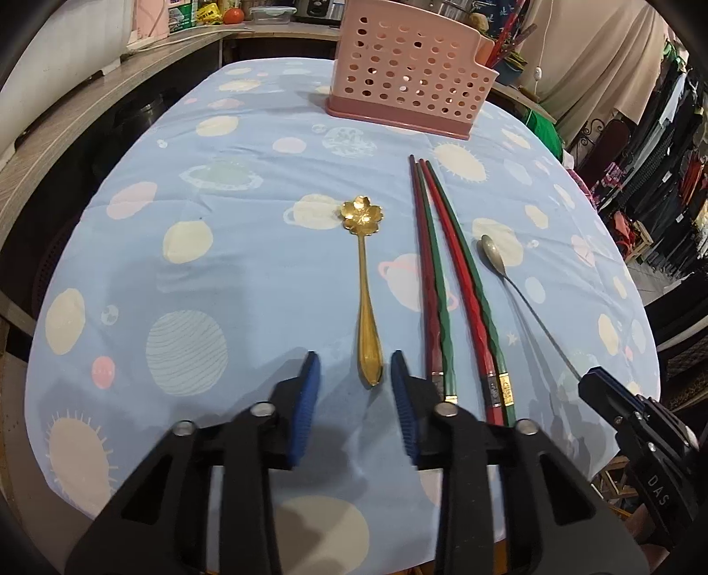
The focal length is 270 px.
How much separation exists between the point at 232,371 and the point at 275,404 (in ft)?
0.16

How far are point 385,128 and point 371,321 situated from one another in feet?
0.74

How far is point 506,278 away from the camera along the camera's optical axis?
0.18 metres

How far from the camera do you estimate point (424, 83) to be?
226 mm

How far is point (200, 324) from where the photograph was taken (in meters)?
0.12

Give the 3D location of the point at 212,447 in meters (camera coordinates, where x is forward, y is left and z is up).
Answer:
(0.063, 0.043, -0.048)

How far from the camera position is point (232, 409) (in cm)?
10.8

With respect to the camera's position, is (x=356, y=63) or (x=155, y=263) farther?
(x=356, y=63)

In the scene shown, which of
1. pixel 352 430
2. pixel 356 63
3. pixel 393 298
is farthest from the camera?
pixel 356 63

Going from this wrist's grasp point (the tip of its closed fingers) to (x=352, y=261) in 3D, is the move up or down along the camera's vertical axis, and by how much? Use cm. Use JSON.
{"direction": "up", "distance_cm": 5.0}

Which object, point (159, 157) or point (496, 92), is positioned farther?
point (496, 92)

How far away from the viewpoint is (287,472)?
98 millimetres

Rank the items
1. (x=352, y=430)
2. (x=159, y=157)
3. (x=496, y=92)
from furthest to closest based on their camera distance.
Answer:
(x=496, y=92) → (x=159, y=157) → (x=352, y=430)

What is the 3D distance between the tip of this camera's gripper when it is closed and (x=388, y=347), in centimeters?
2.0

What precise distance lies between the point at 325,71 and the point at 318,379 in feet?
1.56

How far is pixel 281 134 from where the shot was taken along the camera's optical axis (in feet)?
0.72

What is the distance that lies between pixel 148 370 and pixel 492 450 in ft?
0.50

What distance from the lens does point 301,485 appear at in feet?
0.32

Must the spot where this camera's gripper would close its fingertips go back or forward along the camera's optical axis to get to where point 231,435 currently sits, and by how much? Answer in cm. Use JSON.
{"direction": "back", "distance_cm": 6.7}

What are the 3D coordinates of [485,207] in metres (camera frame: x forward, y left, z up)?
(0.222, -0.120, 0.073)

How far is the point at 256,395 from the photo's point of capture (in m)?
0.11

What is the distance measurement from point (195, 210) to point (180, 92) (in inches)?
23.41

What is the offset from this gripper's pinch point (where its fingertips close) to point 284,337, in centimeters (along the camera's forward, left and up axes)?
(0.0, 3.5, 0.9)

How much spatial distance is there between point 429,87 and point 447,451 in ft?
1.03

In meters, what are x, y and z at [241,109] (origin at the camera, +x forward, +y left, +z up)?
(0.239, 0.127, 0.199)

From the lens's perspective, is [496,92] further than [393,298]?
Yes

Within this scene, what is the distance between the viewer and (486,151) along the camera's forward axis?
286mm
